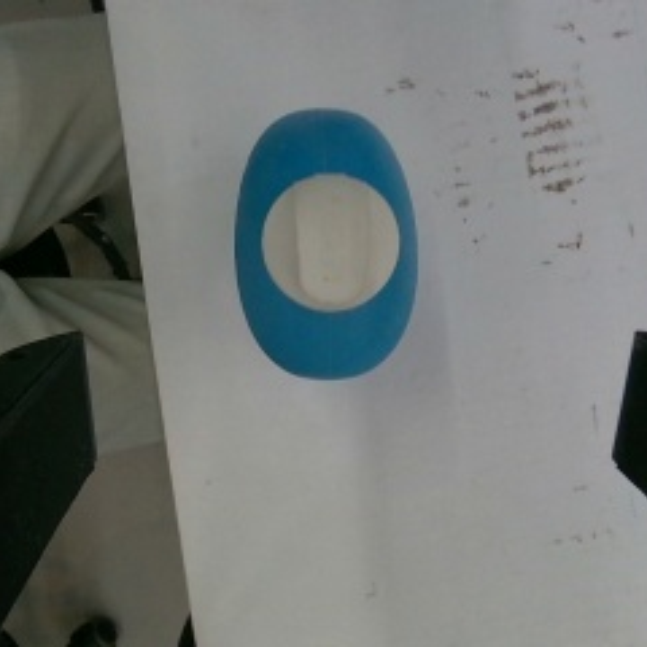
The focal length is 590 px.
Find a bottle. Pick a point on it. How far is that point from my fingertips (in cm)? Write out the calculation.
Where the fingertips would meet: at (344, 356), depth: about 11.2 cm
Bottle: at (330, 260), depth: about 13.2 cm
Forward = object depth - fingertip depth = 13.2 - 11.2 = 2.0 cm
Right of the fingertips: about -0.2 cm
Down from the fingertips: about -2.1 cm
Straight-line distance = sqrt(forward^2 + right^2 + down^2) = sqrt(2.0^2 + (-0.2)^2 + (-2.1)^2) = 2.9 cm
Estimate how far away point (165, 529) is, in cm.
97.3
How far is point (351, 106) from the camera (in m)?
0.332
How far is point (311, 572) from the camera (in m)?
0.324
